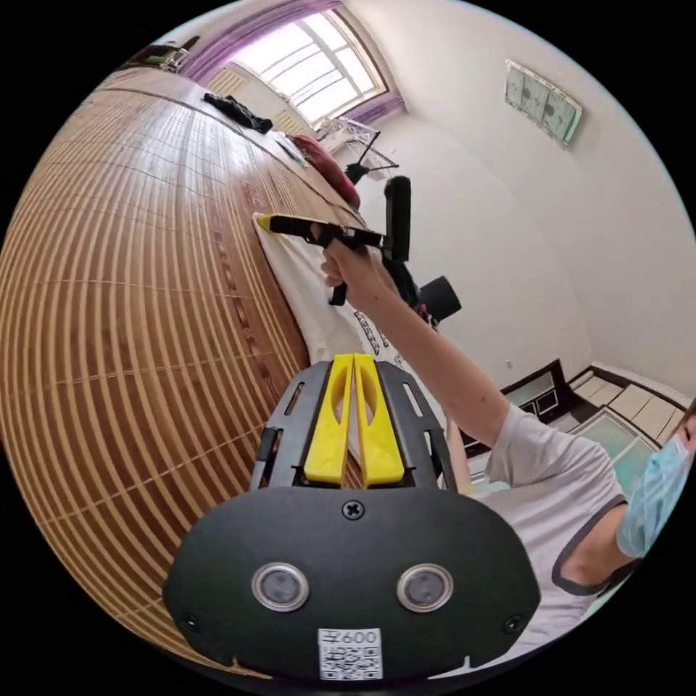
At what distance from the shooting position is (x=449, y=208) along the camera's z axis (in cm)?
259.5

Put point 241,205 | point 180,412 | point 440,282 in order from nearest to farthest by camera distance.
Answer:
point 180,412 → point 241,205 → point 440,282

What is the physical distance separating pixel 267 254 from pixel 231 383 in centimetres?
24.4

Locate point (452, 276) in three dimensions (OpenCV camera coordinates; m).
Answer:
(1.626, -1.228, 2.895)

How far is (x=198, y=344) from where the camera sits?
168 mm

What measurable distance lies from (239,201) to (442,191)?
3709 millimetres

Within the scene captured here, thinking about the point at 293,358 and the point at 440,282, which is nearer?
the point at 293,358

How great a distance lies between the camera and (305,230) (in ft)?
1.084

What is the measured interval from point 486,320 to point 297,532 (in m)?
3.613

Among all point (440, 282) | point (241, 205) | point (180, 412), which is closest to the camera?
point (180, 412)

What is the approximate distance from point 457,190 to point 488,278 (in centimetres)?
154.8

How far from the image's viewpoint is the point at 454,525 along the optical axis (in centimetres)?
4.0

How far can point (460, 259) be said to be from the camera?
2.778 metres

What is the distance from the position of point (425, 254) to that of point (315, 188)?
104.37 inches

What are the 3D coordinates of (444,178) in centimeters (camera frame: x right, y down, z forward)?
(156.2, -291.8, 245.7)

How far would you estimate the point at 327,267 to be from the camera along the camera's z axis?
35.3cm

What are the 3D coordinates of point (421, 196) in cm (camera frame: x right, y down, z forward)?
(118.8, -262.0, 271.6)

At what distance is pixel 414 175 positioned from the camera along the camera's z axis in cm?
262.8

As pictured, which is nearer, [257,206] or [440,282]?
[257,206]

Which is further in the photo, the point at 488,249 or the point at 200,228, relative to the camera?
the point at 488,249

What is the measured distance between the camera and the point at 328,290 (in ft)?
1.335

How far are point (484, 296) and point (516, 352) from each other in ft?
3.586

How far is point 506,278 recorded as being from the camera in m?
2.525
